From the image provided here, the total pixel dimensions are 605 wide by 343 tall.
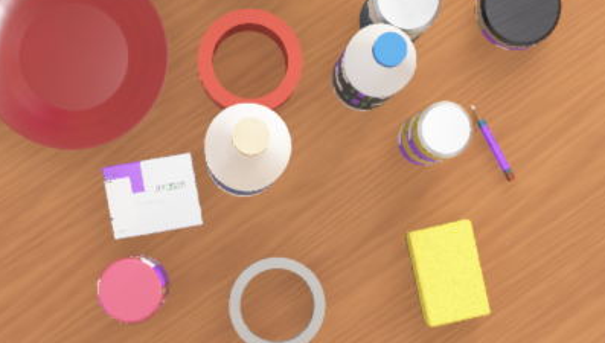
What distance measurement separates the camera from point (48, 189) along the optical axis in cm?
123.9

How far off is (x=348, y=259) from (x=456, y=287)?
0.381ft

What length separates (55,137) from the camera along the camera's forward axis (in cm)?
122.6

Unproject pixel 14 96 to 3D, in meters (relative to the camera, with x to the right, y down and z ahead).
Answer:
(-0.291, -0.075, 1.231)

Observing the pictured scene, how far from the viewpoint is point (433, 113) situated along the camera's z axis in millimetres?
1135

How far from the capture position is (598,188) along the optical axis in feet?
4.194

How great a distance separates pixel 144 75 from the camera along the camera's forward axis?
1.240 meters

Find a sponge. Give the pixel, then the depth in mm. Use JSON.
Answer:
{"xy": [447, 273], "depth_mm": 1226}

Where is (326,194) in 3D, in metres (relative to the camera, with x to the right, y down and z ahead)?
(0.025, 0.024, 1.258)

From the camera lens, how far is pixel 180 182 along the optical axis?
1.223m

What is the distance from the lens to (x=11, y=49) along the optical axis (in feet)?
4.060

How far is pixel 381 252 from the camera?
49.56 inches
